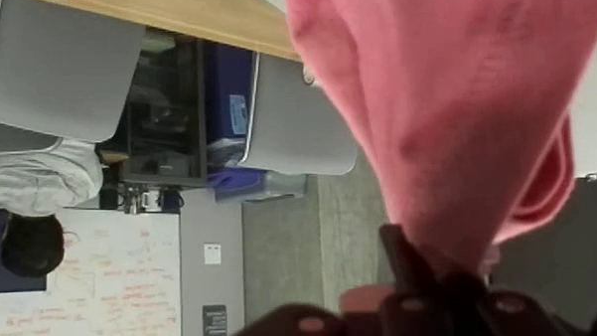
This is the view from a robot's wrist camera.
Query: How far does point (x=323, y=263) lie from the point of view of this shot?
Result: about 374.2 cm
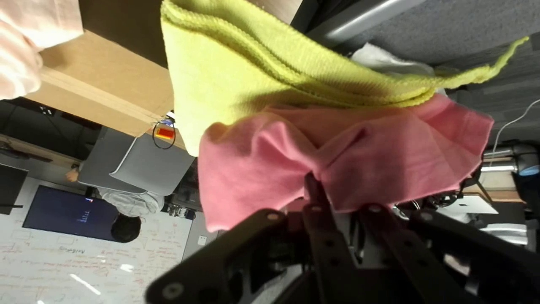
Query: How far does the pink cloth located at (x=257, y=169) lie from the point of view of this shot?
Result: about 16.1 cm
